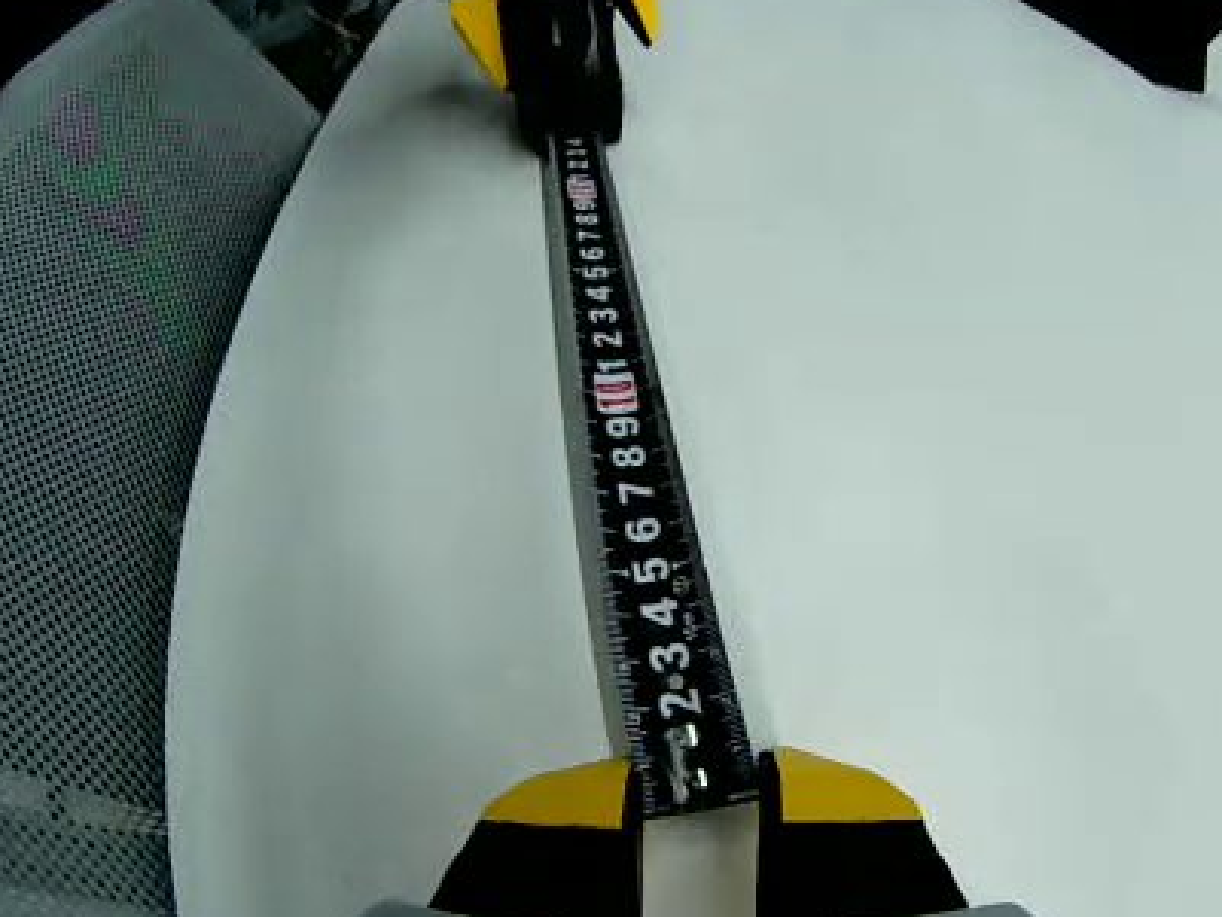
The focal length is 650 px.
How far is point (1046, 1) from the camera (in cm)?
38.4
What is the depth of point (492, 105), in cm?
27.5
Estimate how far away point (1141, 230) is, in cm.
22.6
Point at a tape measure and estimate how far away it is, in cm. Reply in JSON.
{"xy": [650, 601], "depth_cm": 13.6}
